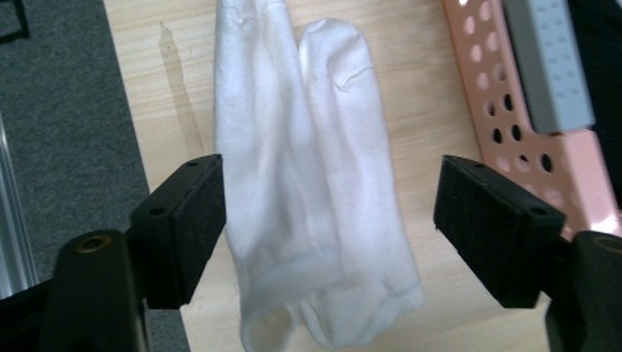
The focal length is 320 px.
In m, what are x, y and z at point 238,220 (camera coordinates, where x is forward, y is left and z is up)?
(0.185, 0.042, -0.026)

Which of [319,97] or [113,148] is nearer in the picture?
[319,97]

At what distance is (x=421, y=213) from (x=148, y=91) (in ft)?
0.585

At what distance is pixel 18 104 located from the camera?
31.83 inches

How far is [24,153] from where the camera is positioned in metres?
0.811

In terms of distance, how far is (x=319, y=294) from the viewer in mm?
178

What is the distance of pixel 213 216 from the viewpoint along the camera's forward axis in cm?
9.6

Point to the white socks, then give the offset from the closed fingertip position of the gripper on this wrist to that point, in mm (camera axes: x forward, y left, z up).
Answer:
[308,182], offset (64, 11, -2)

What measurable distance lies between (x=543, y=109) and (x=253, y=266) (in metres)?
0.152

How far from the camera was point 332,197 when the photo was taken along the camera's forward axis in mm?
180

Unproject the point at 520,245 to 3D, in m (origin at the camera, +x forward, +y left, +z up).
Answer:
(0.073, -0.048, -0.016)

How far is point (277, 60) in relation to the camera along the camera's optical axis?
0.586ft

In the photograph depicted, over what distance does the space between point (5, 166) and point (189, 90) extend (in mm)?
938

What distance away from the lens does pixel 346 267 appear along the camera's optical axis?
18.2cm

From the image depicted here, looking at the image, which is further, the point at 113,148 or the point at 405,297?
the point at 113,148

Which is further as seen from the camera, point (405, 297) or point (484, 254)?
point (405, 297)

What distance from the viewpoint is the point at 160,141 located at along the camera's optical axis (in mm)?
188
